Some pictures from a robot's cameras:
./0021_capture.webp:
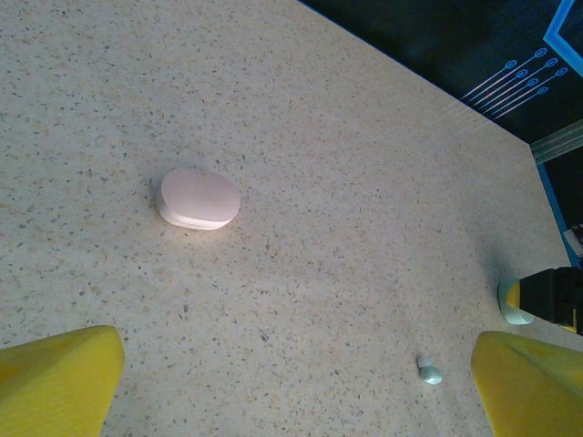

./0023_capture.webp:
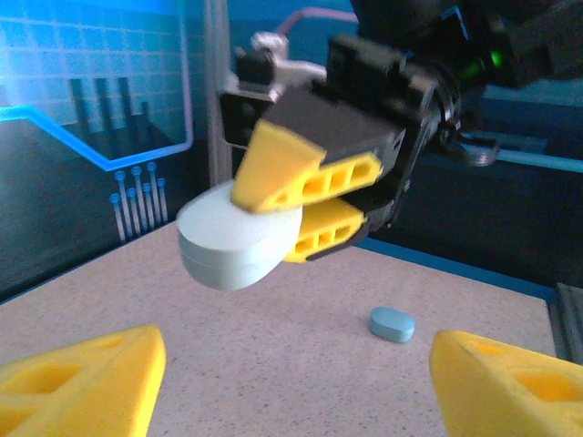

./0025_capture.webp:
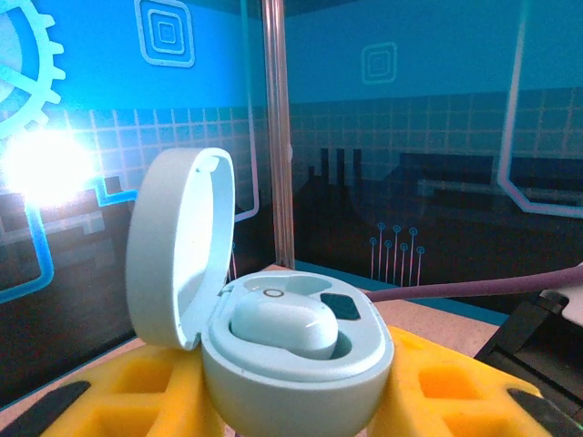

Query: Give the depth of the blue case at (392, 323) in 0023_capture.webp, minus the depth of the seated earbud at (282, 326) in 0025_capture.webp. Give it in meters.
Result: 0.395 meters
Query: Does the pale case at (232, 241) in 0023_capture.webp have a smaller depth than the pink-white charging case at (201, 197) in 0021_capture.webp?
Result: yes
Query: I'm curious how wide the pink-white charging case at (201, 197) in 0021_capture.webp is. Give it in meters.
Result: approximately 0.059 meters
